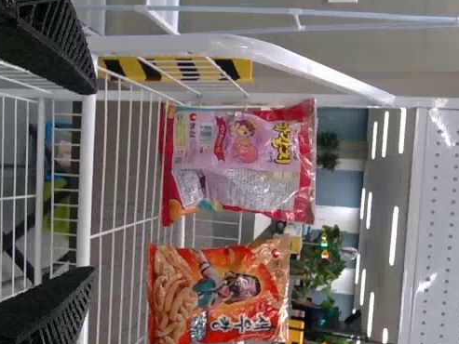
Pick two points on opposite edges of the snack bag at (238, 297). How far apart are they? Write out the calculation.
Physical span ≈ 19.9 cm
Edge pixels: (149, 303), (287, 294)
Span in the image = √((287 - 149)² + (303 - 294)²) = 138 px
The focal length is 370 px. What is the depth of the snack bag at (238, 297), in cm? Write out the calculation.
Depth = focal length × physical span / span in the image = 370 × 19.9 / 138 = 53.4 cm
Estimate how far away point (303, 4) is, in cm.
154.1
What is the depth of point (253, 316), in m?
0.536
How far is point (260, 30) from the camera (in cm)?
150.1
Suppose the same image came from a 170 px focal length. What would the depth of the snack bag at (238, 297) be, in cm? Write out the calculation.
Depth = focal length × physical span / span in the image = 170 × 19.9 / 138 = 24.5 cm
